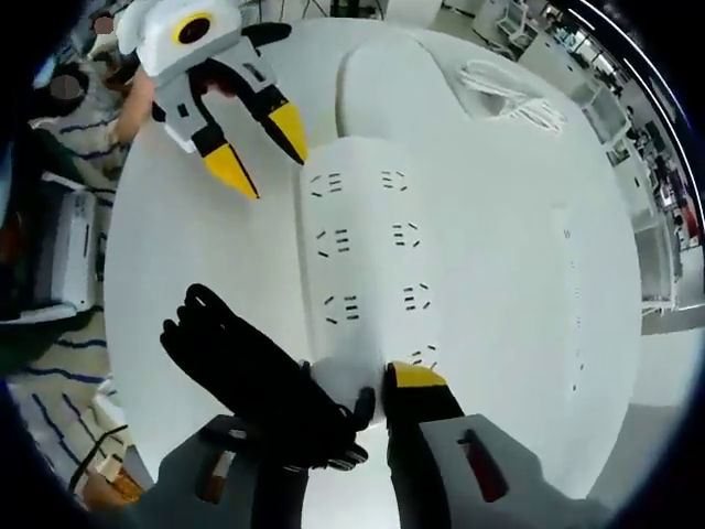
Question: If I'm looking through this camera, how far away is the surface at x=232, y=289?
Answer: The depth is 174 mm.

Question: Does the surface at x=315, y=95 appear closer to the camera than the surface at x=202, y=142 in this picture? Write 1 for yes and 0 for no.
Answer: 0

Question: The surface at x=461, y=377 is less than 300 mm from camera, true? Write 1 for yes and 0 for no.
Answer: 1

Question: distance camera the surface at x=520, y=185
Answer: The depth is 223 mm.

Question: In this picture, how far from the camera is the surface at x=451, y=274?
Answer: Around 198 mm.

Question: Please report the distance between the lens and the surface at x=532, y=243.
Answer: The depth is 212 mm.

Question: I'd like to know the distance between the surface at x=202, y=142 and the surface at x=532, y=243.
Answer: Best guess: 328 mm.

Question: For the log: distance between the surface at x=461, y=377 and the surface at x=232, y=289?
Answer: Around 219 mm, point to point.

